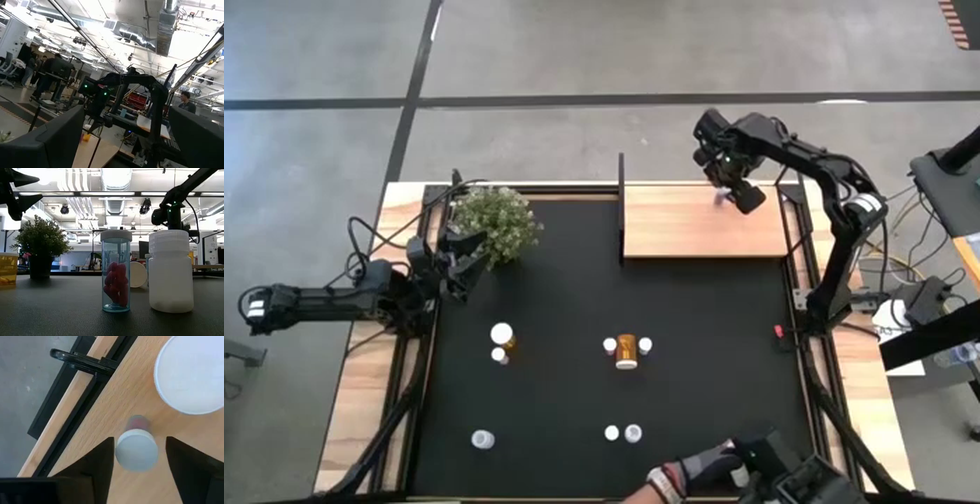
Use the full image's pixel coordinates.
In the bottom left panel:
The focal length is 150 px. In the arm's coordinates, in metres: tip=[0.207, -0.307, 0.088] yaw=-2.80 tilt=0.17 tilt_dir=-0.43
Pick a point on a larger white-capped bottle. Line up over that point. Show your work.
Larger white-capped bottle: at (200, 374)
Where the gripper would land: (144, 444)
Offset right in the picture: about 0.028 m
Offset up in the picture: about 0.048 m
Picture right, in the arm's axes = (cos(yaw), sin(yaw)) = (cos(-2.80), sin(-2.80)) = (-0.942, -0.335)
Picture up, in the arm's axes = (-sin(yaw), cos(yaw)) = (0.335, -0.942)
Move = offset right * picture right + offset up * picture up = 0.028 * (-0.942, -0.335) + 0.048 * (0.335, -0.942) = (-0.010, -0.055) m
Target = tip + move = (0.207, -0.307) + (-0.010, -0.055) = (0.197, -0.362) m
Length of the move = sqrt((-0.010)^2 + (-0.055)^2) = 0.056 m
Lined up before the move (within 0.02 m)? 0.056 >= 0.02, so no
